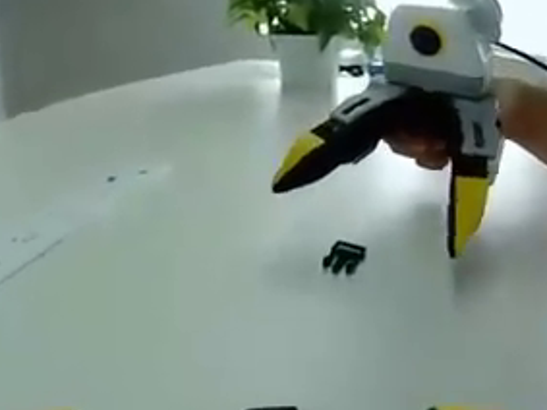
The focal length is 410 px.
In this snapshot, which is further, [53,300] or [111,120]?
[111,120]

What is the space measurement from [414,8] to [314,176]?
0.141 metres

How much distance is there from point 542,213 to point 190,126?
18.35 inches

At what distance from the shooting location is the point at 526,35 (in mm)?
1833

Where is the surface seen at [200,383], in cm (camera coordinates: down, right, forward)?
(7.6, -3.1, 16.1)

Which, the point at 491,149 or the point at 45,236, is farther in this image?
the point at 45,236

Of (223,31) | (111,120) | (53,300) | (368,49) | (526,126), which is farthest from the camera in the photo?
(223,31)

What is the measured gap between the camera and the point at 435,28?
24.7 cm

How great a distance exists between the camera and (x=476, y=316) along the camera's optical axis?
0.201m

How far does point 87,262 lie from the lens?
0.249m

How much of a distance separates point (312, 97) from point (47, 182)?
56.5 cm

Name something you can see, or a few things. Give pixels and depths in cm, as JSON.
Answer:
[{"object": "long white power strip", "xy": [24, 248], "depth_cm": 26.2}, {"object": "potted plant", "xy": [314, 2], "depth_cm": 77.6}]

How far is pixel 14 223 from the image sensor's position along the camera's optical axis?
0.983 feet

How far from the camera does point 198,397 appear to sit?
0.507 ft

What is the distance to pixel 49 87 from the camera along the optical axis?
8.490ft

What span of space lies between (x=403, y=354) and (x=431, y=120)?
0.184 m

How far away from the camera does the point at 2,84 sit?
2.142 meters

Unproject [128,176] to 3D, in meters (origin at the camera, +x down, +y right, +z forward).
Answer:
(-0.029, -0.144, 0.393)
